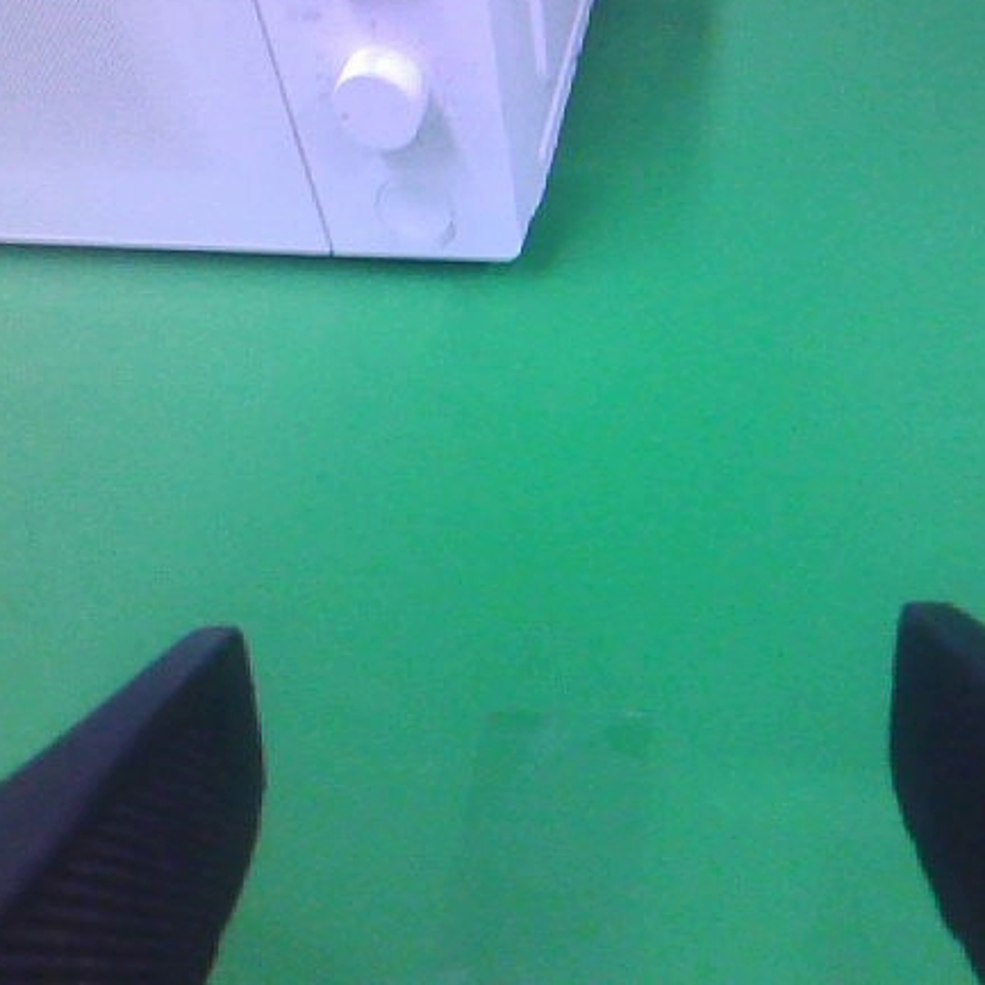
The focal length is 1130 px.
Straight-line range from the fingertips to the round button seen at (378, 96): 360 mm.
